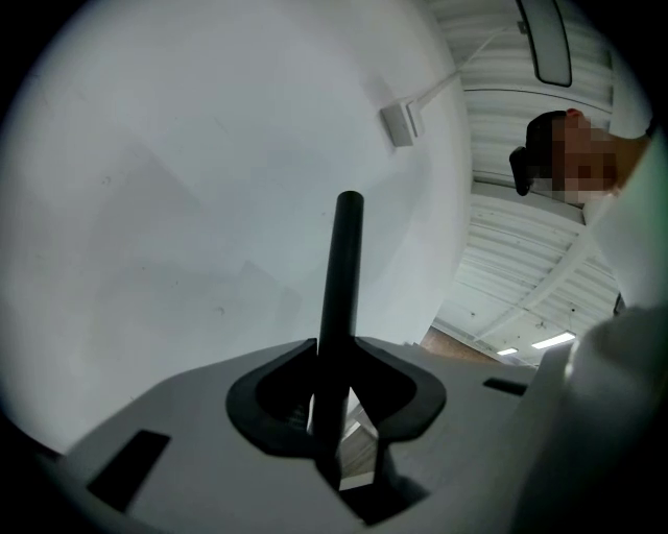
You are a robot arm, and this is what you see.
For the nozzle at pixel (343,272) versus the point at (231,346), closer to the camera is the nozzle at pixel (343,272).
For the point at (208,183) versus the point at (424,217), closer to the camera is the point at (208,183).
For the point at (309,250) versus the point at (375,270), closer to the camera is the point at (309,250).
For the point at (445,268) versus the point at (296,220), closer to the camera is the point at (296,220).
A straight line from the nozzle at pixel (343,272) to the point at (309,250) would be 0.13 m long.
